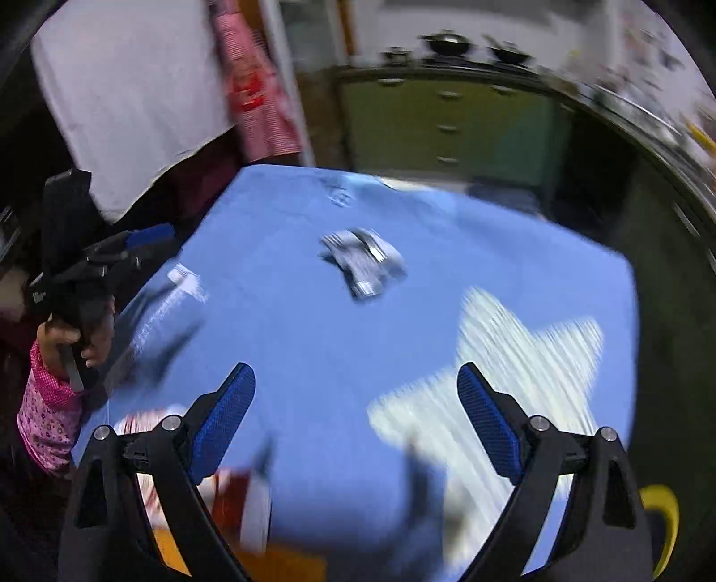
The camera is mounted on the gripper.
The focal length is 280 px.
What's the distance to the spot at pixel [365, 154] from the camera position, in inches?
Its depth is about 65.2 in.
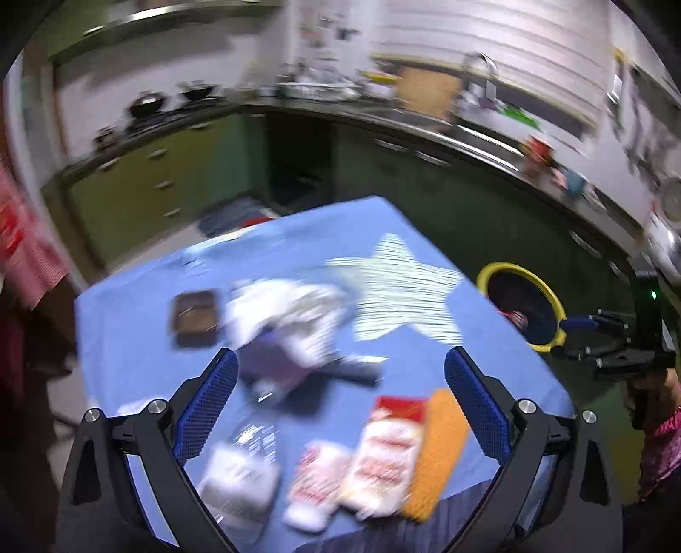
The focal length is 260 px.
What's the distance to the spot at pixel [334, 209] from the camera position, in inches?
Its depth is about 19.4 in.
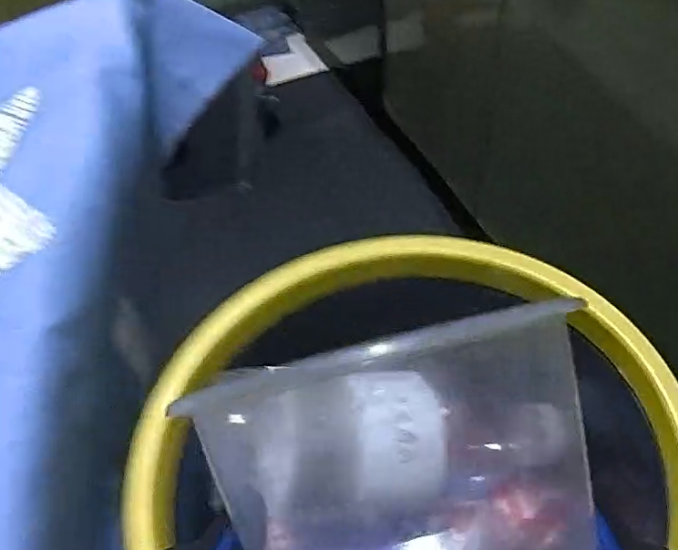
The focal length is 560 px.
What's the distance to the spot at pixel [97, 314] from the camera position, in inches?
Its depth is about 9.0 in.
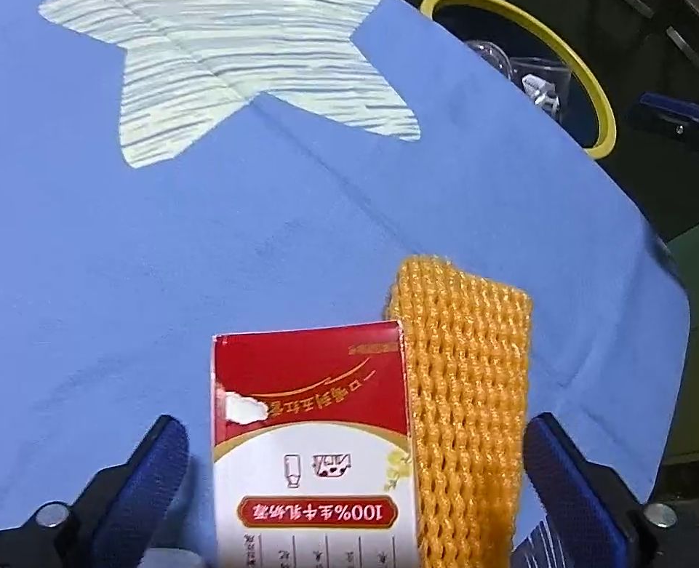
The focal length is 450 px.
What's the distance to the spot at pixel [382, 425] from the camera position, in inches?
Its depth is about 4.5 in.
